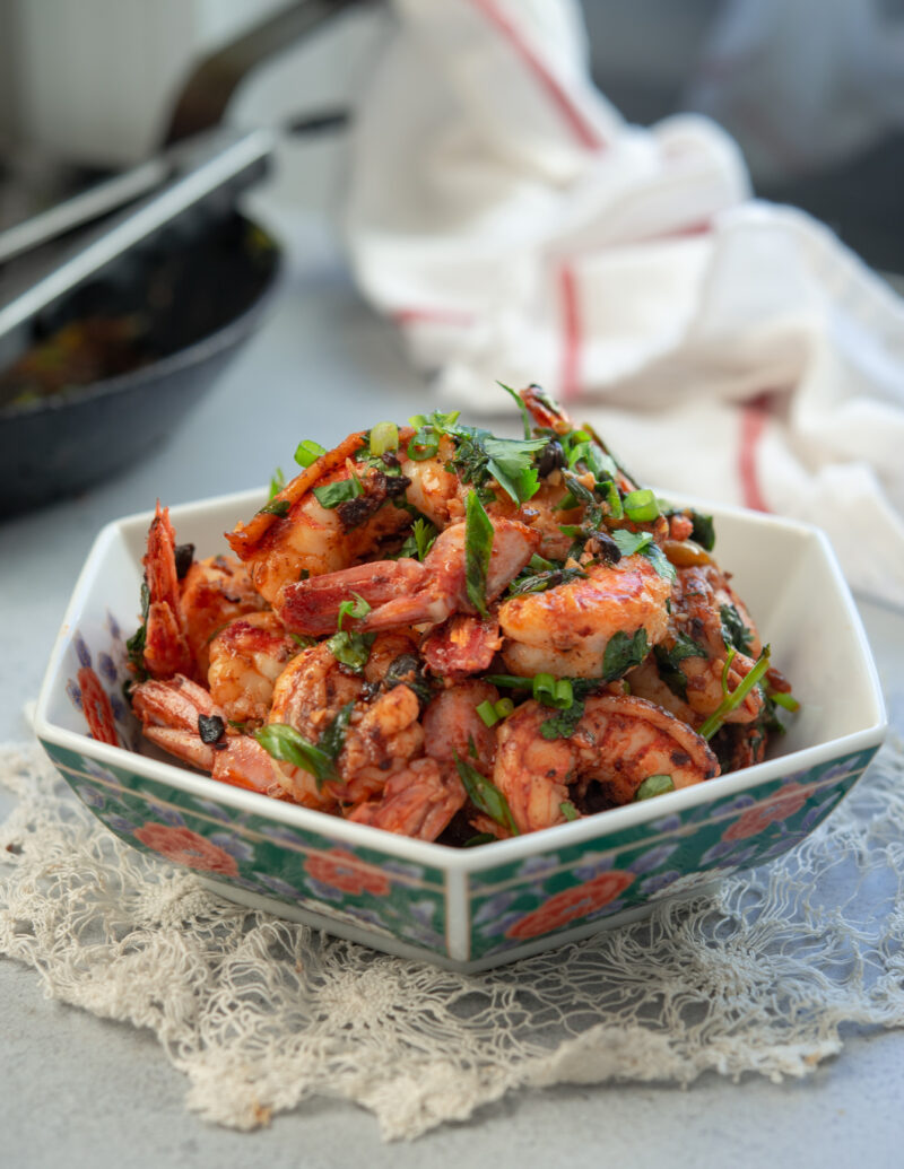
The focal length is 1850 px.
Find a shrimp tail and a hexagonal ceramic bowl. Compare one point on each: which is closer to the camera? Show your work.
Shrimp tail: pixel (164, 602), depth ≈ 41.7 cm
Hexagonal ceramic bowl: pixel (498, 872), depth ≈ 34.7 cm
Comparison: 34.7 < 41.7
Answer: hexagonal ceramic bowl
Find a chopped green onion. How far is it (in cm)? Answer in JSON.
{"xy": [476, 552], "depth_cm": 38.5}
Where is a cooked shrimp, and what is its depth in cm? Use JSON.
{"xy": [408, 585], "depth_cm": 38.7}
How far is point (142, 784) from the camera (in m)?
0.370
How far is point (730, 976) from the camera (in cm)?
38.9
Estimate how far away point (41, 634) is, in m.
0.525
